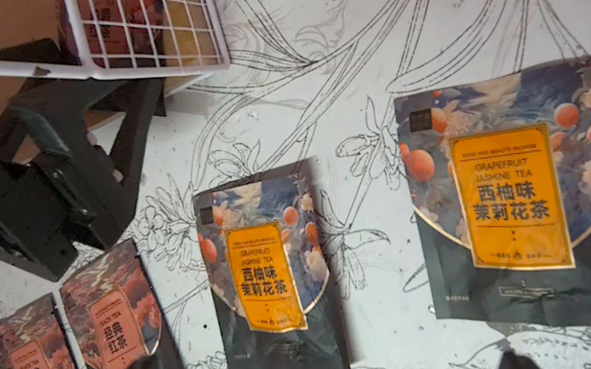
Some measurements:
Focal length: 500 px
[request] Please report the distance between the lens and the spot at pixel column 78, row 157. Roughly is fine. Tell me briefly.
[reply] Around 202 millimeters.
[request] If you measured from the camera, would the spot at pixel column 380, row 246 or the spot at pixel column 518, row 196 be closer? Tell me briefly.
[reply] That's the spot at pixel column 518, row 196.
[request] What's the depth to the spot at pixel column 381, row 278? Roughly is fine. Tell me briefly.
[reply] Approximately 233 millimeters.
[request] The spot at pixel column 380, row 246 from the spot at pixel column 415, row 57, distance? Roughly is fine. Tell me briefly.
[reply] I'd say 80 millimeters.
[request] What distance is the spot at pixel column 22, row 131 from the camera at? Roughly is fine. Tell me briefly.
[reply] Somewhere near 192 millimeters.
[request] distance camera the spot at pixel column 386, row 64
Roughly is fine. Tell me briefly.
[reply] It's about 211 millimeters away.
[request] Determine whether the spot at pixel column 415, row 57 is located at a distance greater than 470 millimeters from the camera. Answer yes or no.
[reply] no
